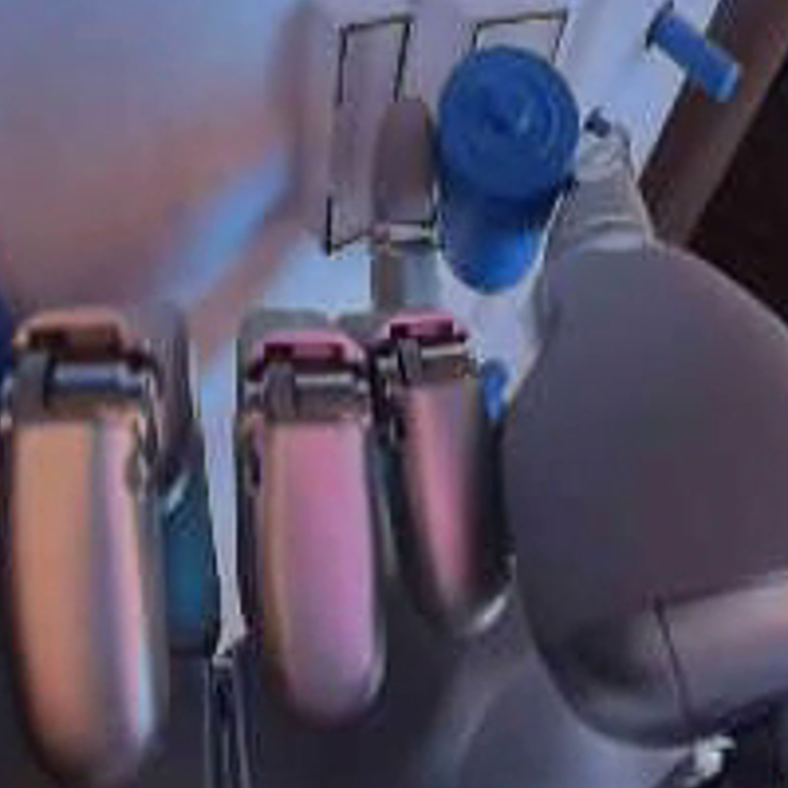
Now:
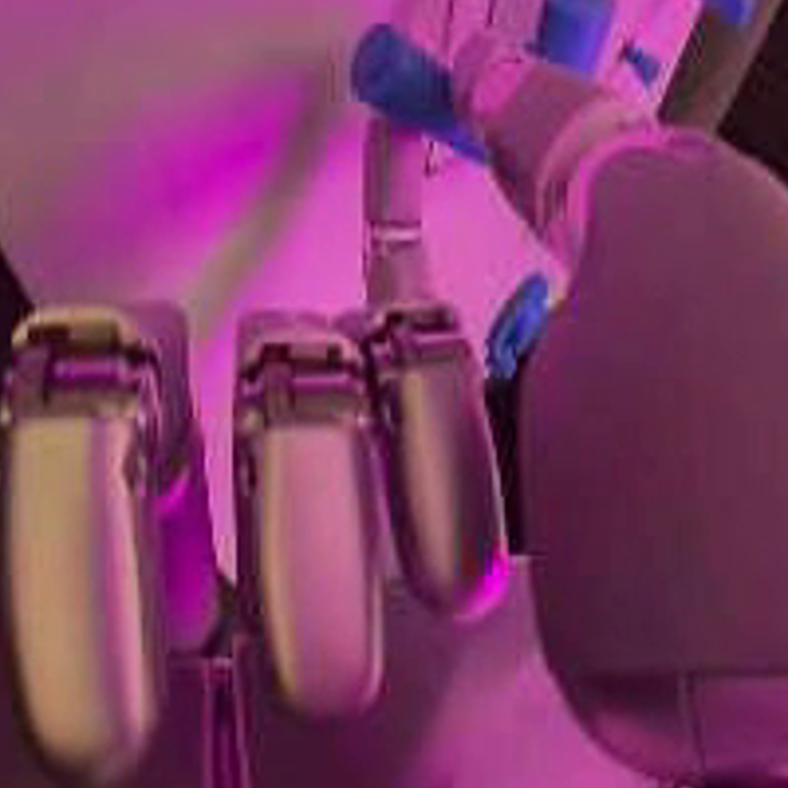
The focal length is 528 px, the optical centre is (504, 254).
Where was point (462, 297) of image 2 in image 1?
hidden
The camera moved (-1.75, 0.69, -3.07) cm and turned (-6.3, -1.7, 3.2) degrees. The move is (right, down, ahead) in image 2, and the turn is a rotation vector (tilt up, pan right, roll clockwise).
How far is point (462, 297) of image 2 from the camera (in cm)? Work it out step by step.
In image 1: hidden, so can't triangulate
Depth ≈ 28.8 cm
